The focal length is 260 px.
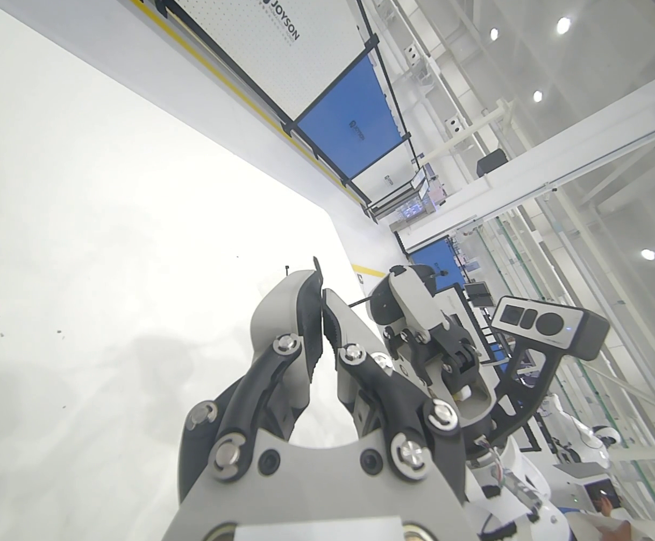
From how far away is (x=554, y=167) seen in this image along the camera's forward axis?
107.65 inches

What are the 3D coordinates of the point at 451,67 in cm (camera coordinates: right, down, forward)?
(197.6, -322.2, 413.3)

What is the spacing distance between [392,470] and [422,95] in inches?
199.61

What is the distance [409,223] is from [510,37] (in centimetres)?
264.3

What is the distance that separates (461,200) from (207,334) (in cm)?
381.6

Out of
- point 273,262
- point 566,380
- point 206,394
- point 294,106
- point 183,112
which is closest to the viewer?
point 206,394

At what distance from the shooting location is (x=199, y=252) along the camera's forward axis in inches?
11.46

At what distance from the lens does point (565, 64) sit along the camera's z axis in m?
2.89

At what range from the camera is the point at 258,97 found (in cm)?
222.3

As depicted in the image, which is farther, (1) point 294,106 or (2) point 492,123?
(2) point 492,123

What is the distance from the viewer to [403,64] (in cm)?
393.8

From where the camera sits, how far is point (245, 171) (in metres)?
0.46

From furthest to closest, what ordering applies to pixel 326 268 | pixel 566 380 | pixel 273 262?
pixel 566 380 > pixel 326 268 > pixel 273 262

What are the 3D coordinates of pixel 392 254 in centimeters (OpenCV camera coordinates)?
(94.2, -22.3, 357.2)

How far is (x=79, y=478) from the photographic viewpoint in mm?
131

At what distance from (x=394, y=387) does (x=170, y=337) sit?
0.22 meters

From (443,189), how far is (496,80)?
1.87m

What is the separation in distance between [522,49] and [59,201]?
5017 millimetres

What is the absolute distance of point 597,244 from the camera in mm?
3373

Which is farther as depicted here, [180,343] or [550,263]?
[550,263]

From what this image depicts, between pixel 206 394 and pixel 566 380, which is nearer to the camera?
pixel 206 394

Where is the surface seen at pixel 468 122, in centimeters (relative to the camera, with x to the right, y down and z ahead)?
(221.6, -232.6, 406.3)

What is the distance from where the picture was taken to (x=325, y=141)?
8.622 ft
